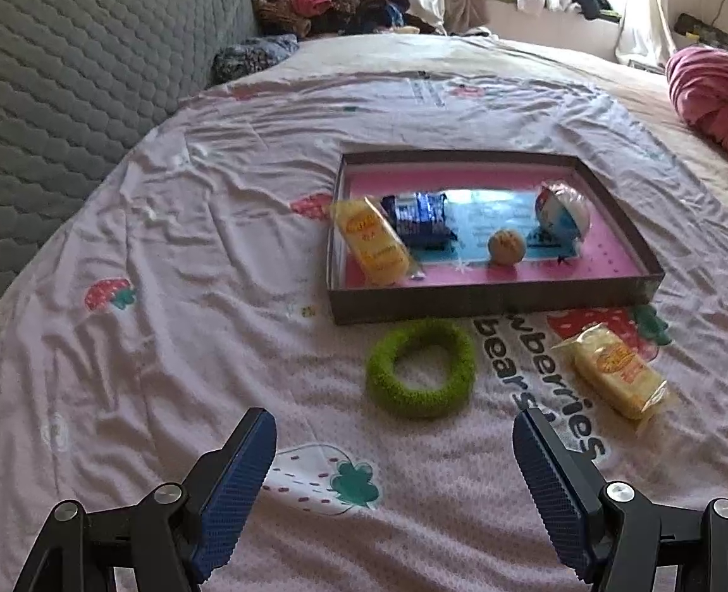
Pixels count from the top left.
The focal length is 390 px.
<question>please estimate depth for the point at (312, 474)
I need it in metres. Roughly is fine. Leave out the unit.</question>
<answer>0.22</answer>
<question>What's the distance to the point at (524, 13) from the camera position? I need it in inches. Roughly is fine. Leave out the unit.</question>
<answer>79</answer>
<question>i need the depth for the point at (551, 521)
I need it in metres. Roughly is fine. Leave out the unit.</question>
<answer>0.08</answer>
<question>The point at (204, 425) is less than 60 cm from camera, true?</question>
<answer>Yes</answer>
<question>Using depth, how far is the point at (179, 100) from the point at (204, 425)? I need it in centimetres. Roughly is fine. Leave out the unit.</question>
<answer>93</answer>
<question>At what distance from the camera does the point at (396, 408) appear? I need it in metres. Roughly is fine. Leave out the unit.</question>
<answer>0.24</answer>
